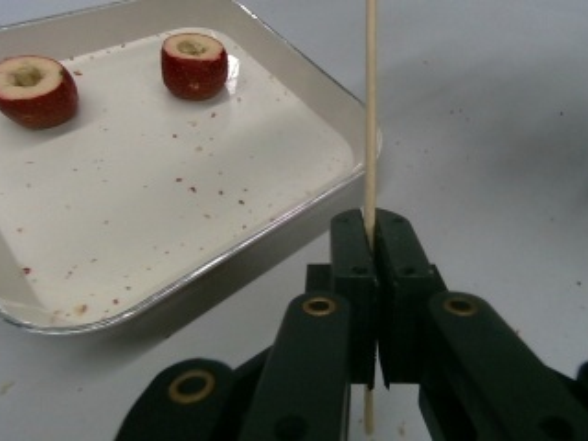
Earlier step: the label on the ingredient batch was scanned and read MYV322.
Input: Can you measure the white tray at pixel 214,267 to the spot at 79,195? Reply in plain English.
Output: I'd say 0.066 metres.
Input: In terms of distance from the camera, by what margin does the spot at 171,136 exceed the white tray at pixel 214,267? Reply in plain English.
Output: 0.049 metres behind.
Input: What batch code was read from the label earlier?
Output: MYV322
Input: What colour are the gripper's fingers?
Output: Black
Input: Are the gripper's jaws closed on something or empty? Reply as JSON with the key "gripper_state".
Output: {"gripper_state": "closed on something"}
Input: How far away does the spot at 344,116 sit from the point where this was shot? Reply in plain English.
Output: 0.184 metres or so.
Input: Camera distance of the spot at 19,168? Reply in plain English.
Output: About 0.160 metres.
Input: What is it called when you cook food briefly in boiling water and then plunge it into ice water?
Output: Blanching
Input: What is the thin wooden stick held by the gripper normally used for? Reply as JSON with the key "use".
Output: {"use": "skewering food"}
